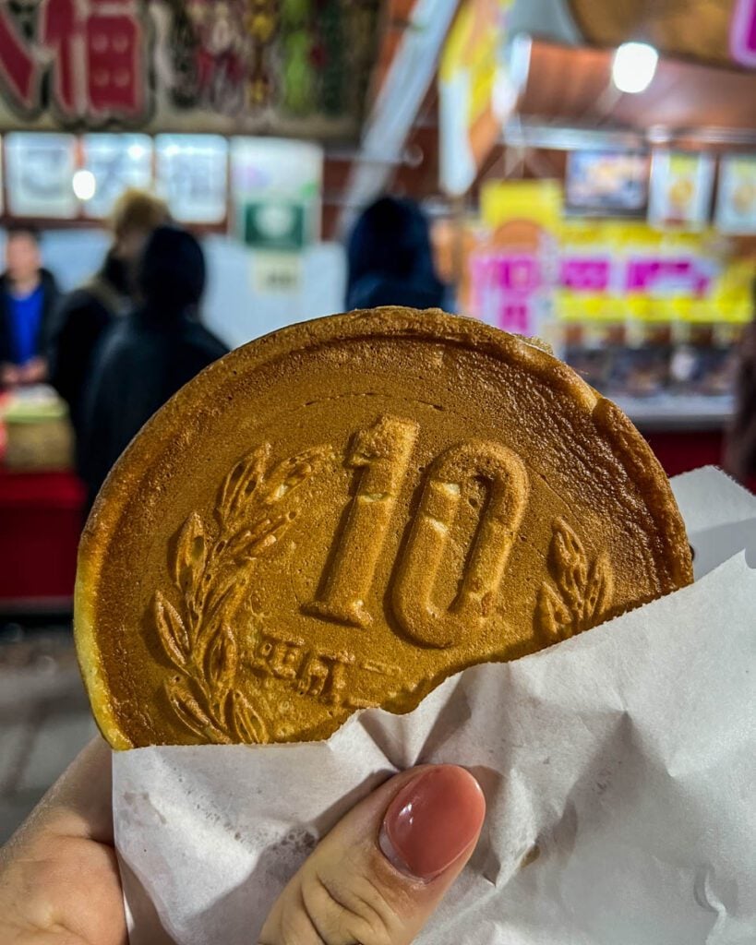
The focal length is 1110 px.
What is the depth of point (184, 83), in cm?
343.1
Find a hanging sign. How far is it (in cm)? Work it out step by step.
Position in the image: (680, 191)
Opposite edges: (675, 228), (687, 154)
Apparent span = sqrt((687 - 675)**2 + (228 - 154)**2) = 75 px
True span ~ 32.5 cm
Distance = focal length * true span / apparent span = 1110 * 32.5 / 75 = 481.0 cm
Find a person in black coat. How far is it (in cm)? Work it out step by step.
Position in the image: (147, 352)
Opposite edges: (90, 507), (196, 240)
Apparent span = sqrt((196 - 90)**2 + (507 - 240)**2) = 287 px
True span ~ 75.9 cm
Distance = focal length * true span / apparent span = 1110 * 75.9 / 287 = 293.6 cm
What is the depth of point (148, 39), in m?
3.36
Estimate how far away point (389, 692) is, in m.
1.36
